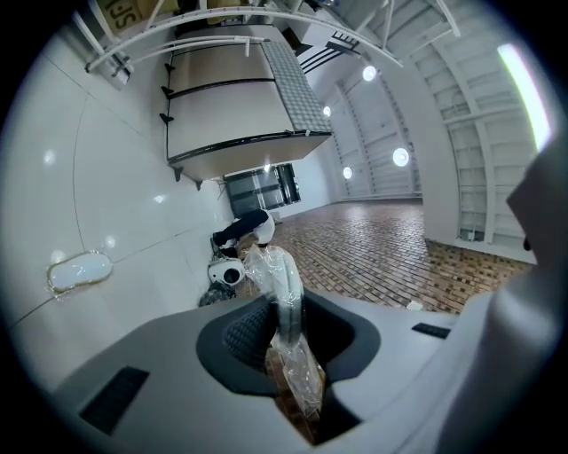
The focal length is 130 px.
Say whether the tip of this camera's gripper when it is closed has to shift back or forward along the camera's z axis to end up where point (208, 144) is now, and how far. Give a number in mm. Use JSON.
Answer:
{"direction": "forward", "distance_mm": 894}

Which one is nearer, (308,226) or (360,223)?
(360,223)

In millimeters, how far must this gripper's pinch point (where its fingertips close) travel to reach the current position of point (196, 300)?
1191

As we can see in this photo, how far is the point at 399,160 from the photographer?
2865mm

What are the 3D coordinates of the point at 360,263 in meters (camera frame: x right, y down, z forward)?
(0.796, 0.407, 1.280)

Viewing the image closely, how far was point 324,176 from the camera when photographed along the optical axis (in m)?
5.638

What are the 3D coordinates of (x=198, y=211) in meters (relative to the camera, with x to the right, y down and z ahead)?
(-1.150, -0.185, 1.592)

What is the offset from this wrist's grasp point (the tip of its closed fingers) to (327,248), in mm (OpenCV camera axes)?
(601, 281, 1743)

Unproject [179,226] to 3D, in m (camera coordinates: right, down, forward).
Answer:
(-0.941, 0.010, 1.018)

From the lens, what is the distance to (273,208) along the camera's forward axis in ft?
17.435

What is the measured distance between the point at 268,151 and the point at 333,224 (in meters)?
2.104

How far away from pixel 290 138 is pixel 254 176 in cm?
405.3

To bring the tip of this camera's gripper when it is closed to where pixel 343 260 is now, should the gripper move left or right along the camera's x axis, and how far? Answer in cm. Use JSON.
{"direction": "right", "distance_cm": 65.9}

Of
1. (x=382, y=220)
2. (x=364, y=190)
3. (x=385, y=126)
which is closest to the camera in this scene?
(x=382, y=220)

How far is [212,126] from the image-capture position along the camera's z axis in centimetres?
99.7

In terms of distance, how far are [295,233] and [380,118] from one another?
4.757 metres

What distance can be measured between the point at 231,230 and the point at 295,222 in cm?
257.3

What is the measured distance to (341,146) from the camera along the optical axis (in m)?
5.204

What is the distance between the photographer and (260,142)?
46.33 inches

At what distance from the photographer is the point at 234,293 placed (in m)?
1.162

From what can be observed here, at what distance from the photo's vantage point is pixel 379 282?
0.943m

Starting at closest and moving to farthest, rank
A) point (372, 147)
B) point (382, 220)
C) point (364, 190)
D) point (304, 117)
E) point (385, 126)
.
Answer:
point (304, 117) → point (382, 220) → point (385, 126) → point (372, 147) → point (364, 190)

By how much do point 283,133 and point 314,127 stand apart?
1.224 feet

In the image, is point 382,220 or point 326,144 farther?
point 326,144

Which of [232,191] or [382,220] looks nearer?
[382,220]

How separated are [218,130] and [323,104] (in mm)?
6159

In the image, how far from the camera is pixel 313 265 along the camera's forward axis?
153.2cm
